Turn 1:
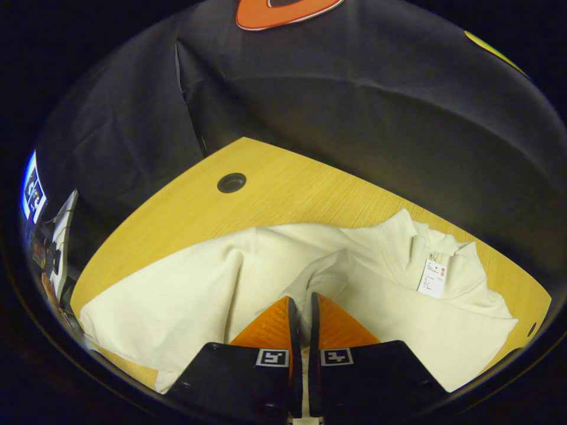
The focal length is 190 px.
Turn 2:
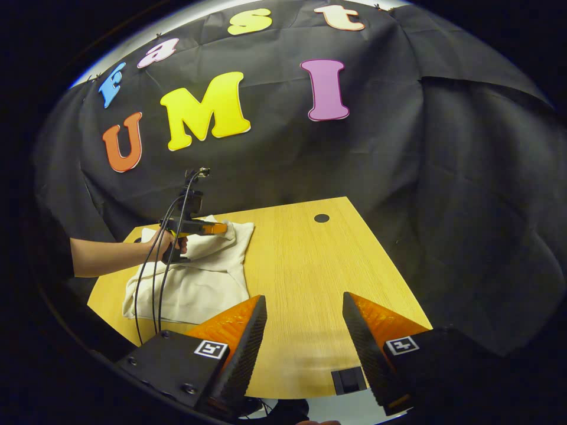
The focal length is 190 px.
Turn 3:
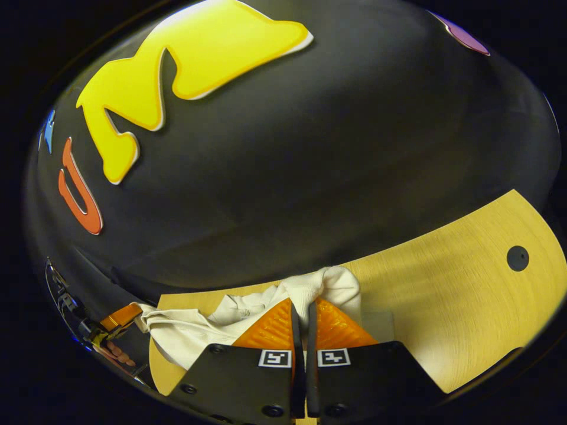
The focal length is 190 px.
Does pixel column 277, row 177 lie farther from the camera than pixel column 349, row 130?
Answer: Yep
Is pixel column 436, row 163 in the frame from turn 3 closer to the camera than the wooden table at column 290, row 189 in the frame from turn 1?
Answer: Yep
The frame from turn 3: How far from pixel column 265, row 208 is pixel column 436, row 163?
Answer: 24.6 cm
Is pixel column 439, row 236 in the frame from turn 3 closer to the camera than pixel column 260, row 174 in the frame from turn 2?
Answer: Yep
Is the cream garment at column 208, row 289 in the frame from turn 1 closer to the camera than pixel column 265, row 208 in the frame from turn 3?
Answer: Yep
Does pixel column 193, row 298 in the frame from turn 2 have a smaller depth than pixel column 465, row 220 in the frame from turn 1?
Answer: Nope
